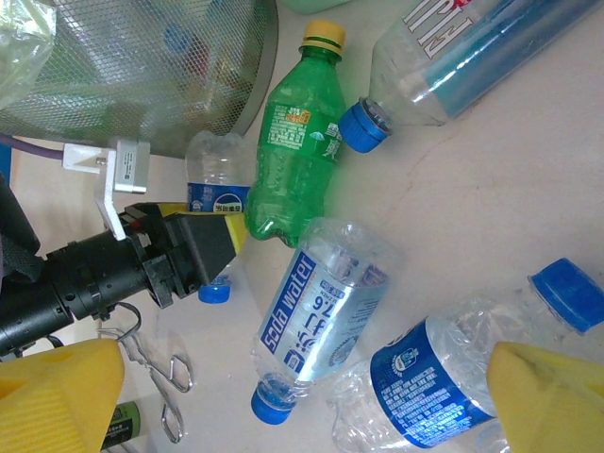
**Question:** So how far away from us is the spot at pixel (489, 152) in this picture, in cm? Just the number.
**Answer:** 21.7

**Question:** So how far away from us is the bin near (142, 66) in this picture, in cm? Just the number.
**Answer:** 26.7

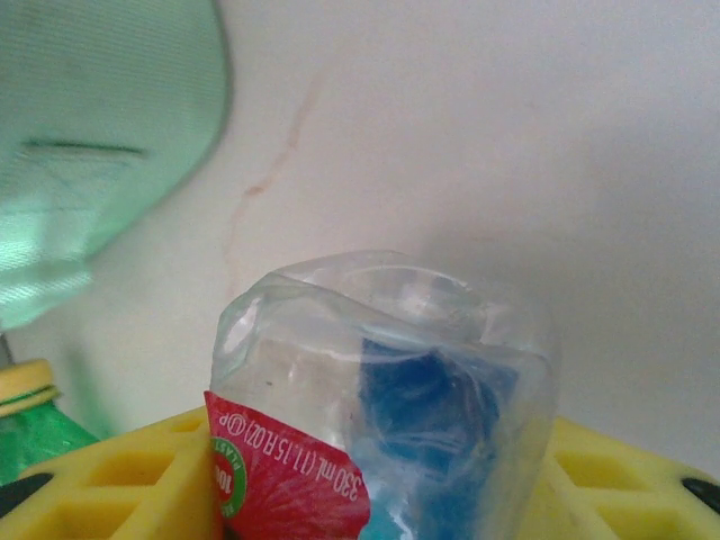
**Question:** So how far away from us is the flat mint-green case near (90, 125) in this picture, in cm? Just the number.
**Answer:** 11.6

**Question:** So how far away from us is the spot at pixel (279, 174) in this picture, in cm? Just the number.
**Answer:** 14.4

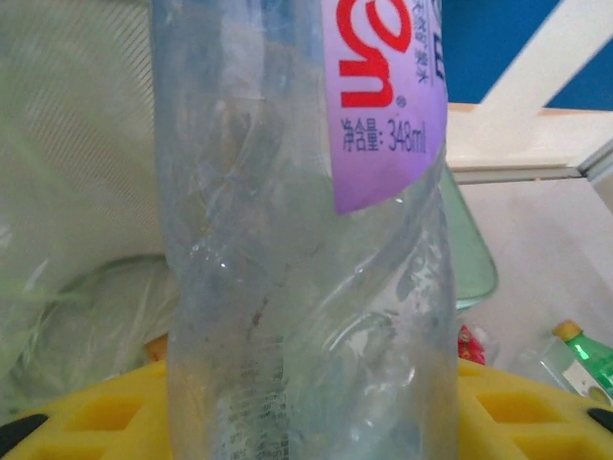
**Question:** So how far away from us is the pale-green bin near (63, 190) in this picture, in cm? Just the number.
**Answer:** 25.6

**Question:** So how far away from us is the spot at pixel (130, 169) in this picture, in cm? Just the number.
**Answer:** 26.4

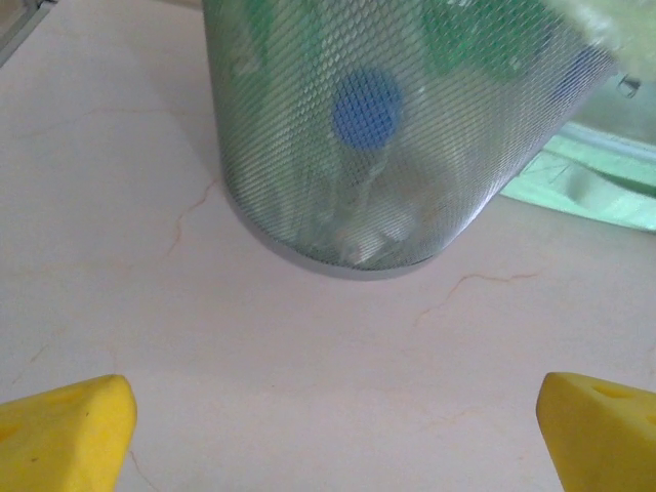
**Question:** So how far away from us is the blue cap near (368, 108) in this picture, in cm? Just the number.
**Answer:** 16.5

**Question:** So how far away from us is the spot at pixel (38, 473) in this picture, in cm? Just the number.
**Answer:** 6.5

